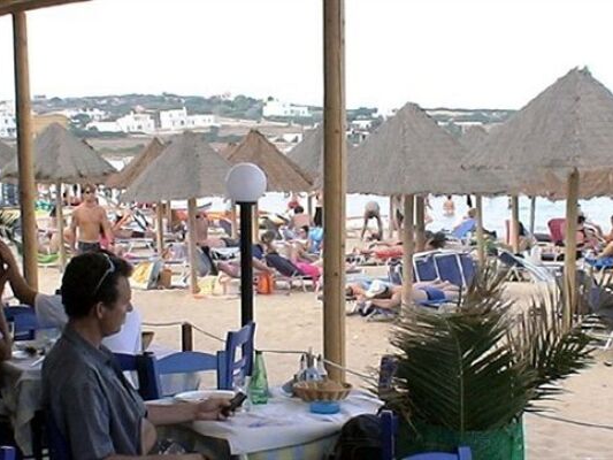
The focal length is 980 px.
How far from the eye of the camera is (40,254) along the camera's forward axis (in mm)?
16264

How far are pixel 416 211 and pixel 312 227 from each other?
245 inches

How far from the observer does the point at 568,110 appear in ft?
27.5

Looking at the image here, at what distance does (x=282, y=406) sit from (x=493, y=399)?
687 mm

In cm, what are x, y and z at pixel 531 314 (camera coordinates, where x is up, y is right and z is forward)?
(-25, 68, 294)

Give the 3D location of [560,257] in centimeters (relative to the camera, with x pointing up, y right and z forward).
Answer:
(-44, 409, 1579)

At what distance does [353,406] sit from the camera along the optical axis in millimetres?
3025

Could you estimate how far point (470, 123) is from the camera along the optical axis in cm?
1484

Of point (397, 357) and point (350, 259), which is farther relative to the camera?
point (350, 259)

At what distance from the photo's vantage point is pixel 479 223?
14.3m

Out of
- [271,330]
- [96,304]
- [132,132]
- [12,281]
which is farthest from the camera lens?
[132,132]

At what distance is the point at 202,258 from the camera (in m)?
12.7

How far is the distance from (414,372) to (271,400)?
1.87 ft

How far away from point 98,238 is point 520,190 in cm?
574

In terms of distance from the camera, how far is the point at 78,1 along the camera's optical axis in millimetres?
5981

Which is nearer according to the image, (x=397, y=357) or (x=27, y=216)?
(x=397, y=357)

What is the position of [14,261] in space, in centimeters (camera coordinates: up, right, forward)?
(-14, -125, 424)

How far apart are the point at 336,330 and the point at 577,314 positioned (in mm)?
1784

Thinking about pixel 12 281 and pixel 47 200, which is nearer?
pixel 12 281

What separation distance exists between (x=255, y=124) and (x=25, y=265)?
1516cm

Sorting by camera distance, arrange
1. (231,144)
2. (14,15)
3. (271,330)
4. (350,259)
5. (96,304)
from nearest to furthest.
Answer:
(96,304), (14,15), (271,330), (350,259), (231,144)

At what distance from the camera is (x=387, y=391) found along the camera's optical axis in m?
2.85

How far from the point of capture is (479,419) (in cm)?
272
